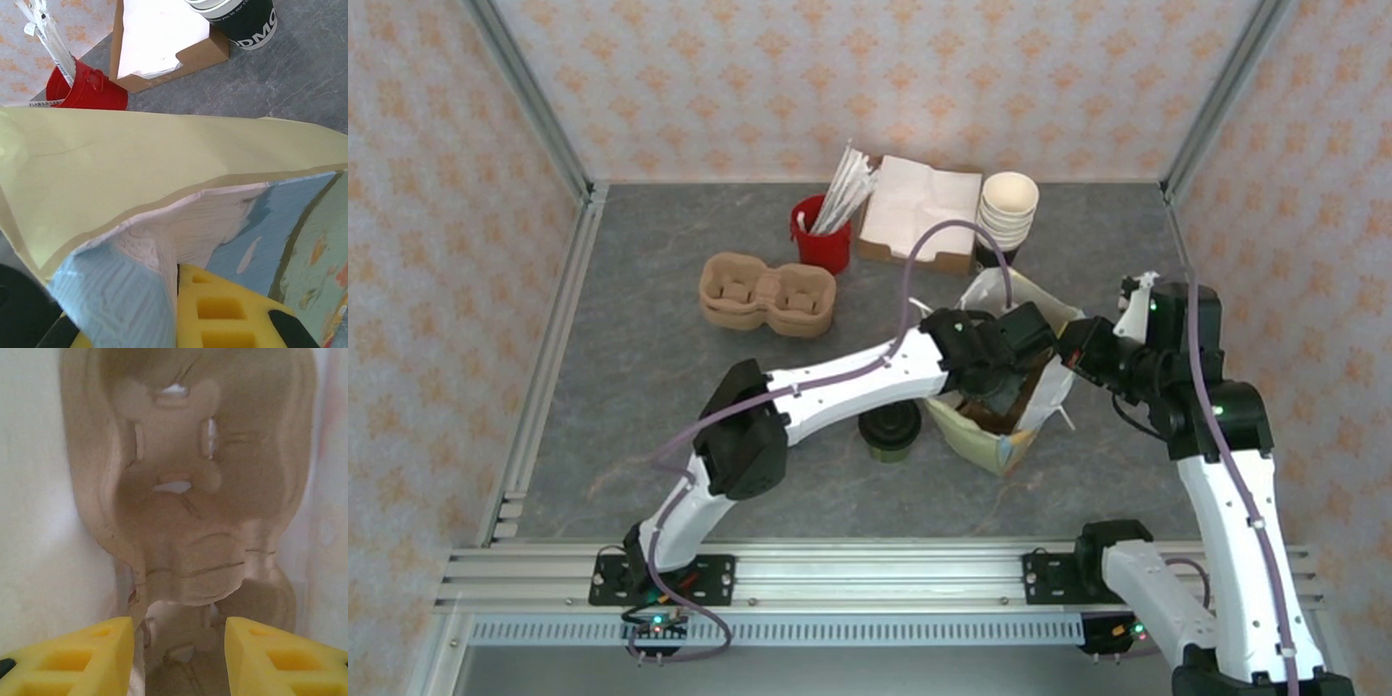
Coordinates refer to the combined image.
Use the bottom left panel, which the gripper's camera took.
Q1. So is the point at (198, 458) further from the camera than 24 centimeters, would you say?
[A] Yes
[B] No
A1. [B] No

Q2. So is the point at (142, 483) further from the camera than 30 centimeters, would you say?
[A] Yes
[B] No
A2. [B] No

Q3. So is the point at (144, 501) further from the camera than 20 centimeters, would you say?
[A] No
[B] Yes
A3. [A] No

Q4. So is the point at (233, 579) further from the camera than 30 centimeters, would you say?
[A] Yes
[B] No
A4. [B] No

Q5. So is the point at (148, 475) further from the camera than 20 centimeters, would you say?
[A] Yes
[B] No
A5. [B] No

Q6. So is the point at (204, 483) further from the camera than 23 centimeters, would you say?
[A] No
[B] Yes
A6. [A] No

